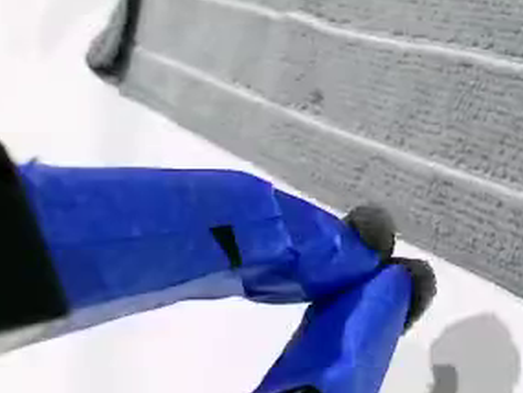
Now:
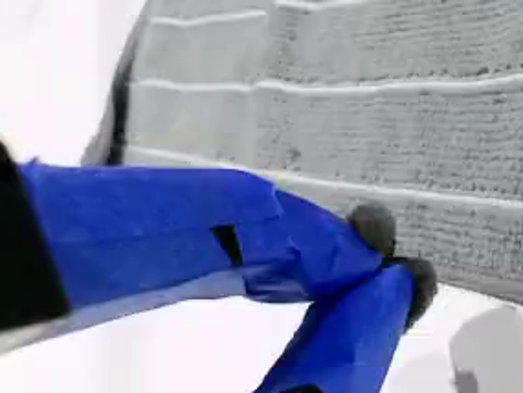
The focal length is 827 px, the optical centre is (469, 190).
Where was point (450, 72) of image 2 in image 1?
[495, 48]
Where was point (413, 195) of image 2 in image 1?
[438, 170]
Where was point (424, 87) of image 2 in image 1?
[465, 57]
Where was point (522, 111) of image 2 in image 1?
out of view
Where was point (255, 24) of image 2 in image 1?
out of view
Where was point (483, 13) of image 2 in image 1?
out of view
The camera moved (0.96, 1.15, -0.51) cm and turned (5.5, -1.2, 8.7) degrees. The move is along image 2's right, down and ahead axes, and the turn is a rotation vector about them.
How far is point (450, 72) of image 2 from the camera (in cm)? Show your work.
In image 1: (495, 48)
Lens distortion: small
Corrected for the turn = (495, 48) rotated by (-5.5, 1.2, -8.7) degrees = (496, 125)
Shift in y = 125 - 72 = 53 px
Pixels from centre = 125 - 190 = -65 px
Depth = (focal length × move down - pixels from centre × move ahead) / shift = (827 × 1.15 - (-65) × (-0.51)) / 53 = (951.05 - 33.15) / 53 = 917.9 / 53 = 17.3 cm
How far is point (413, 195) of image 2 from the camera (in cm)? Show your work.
In image 1: (438, 170)
Lens distortion: small
Corrected for the turn = (438, 170) rotated by (-5.5, 1.2, -8.7) degrees = (459, 253)
Shift in y = 253 - 195 = 58 px
Pixels from centre = 253 - 190 = 63 px
Depth = (focal length × move down - pixels from centre × move ahead) / shift = (827 × 1.15 - 63 × (-0.51)) / 58 = (951.05 - (-32.13)) / 58 = 983.18 / 58 = 17.0 cm
